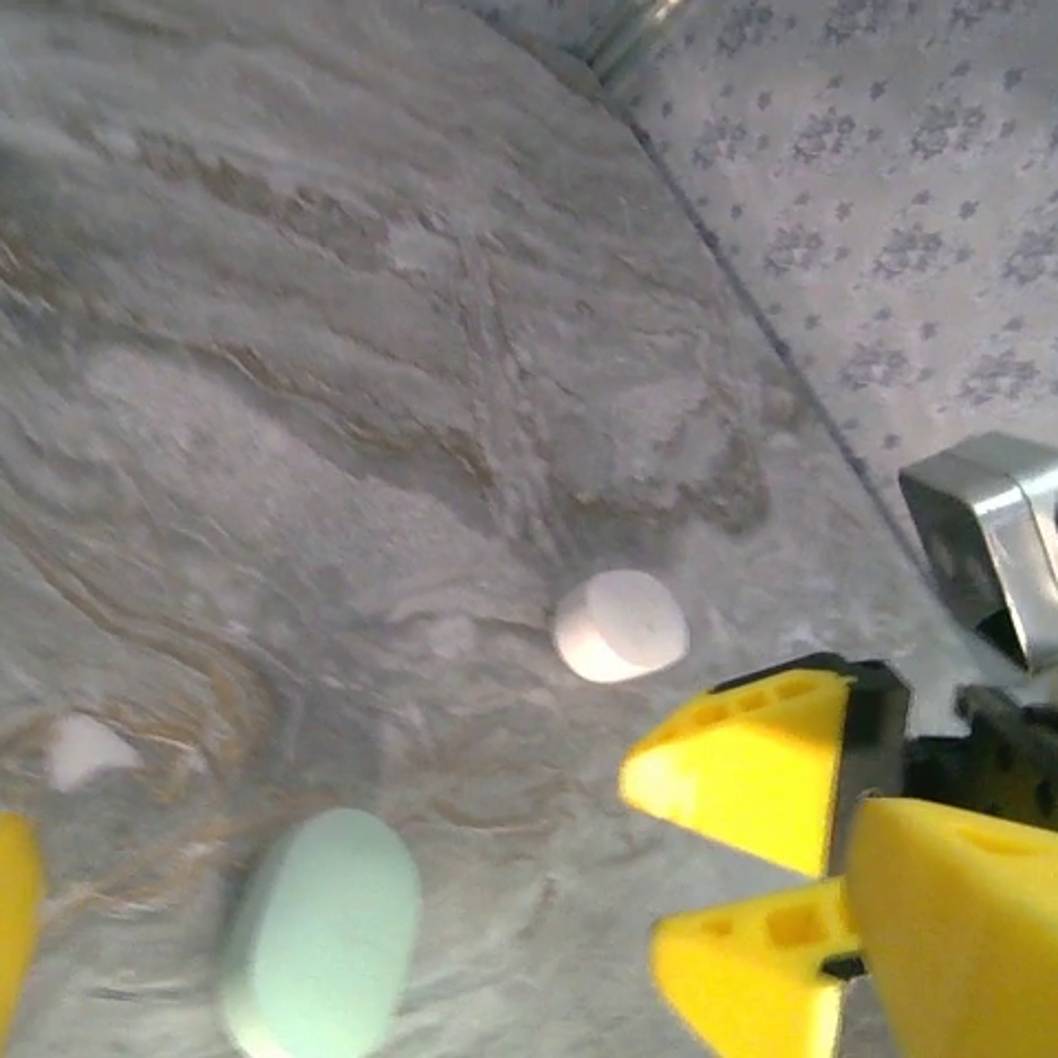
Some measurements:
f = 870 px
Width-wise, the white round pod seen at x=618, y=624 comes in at 41mm.
